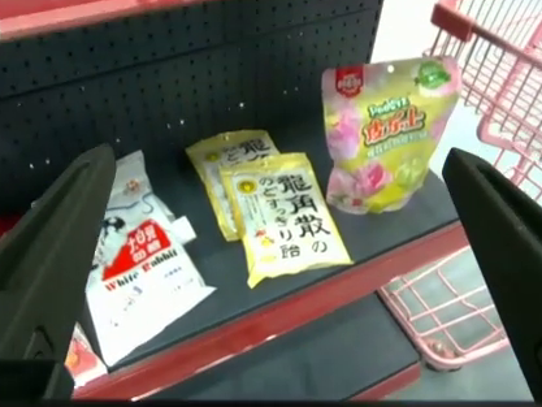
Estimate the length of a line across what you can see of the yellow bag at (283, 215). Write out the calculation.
Actual size ~ 12.1 cm
Edges: (238, 228), (325, 205)
Size in pixels = sqrt((325 - 238)**2 + (228 - 205)**2) = 90 px
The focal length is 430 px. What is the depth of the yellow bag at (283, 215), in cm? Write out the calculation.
Depth = focal length * actual size / size in pixels = 430 * 12.1 / 90 = 57.8 cm
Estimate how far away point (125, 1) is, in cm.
18.5
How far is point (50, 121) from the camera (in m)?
0.547
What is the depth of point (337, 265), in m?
0.530
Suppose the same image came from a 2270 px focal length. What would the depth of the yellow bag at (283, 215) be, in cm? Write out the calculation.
Depth = focal length * actual size / size in pixels = 2270 * 12.1 / 90 = 305.2 cm
